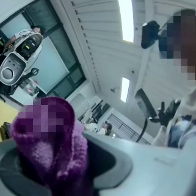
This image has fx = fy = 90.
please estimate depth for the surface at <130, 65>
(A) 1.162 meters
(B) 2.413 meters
B
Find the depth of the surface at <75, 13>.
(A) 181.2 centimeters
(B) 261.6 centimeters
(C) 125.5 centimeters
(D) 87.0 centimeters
A
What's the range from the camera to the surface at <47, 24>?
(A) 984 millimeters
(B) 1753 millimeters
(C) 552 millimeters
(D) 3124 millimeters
B
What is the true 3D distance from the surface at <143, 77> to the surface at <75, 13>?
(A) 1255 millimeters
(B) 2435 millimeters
B
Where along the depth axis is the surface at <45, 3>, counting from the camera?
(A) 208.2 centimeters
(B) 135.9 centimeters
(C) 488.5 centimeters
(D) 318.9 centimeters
B
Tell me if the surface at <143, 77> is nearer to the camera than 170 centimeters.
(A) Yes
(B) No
B
